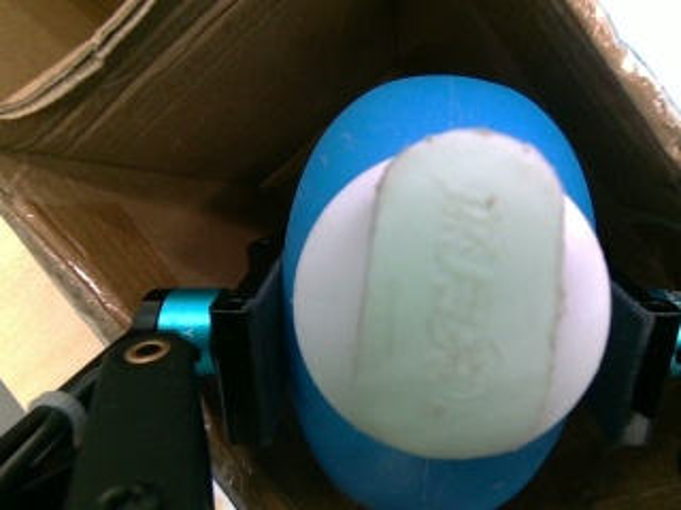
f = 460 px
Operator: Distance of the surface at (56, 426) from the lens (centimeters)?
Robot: 6.9
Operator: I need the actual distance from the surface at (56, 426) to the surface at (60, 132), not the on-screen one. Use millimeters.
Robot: 55
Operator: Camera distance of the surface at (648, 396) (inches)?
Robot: 2.9
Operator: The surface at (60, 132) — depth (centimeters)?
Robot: 9.3
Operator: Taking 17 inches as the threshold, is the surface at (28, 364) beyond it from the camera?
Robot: Nope
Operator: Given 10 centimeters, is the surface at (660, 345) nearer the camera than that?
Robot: Yep
